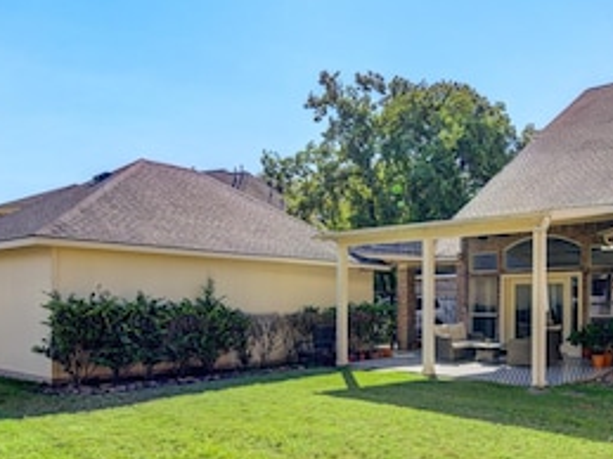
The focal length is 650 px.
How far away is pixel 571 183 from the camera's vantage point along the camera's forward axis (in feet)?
50.1

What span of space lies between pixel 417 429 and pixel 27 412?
569 centimetres

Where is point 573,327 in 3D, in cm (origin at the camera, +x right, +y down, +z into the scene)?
(627, 228, 1419)

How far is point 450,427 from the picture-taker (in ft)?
25.1

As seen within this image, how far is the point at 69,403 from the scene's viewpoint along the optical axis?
1062cm

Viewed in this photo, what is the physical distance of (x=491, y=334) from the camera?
51.9ft

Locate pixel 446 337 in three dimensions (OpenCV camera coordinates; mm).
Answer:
(3444, 2638, 15292)

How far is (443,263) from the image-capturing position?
1865cm

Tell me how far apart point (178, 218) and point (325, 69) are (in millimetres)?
15356

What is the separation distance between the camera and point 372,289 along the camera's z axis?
59.6ft

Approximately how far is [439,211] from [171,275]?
12467 mm

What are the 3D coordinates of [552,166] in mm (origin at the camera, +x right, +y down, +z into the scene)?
(6541, -1647, 16575)

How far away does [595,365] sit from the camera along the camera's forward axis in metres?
12.8

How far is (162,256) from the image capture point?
14.1 meters

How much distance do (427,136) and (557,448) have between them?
64.0ft

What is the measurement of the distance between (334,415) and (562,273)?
824 centimetres

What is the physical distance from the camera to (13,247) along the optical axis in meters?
13.7
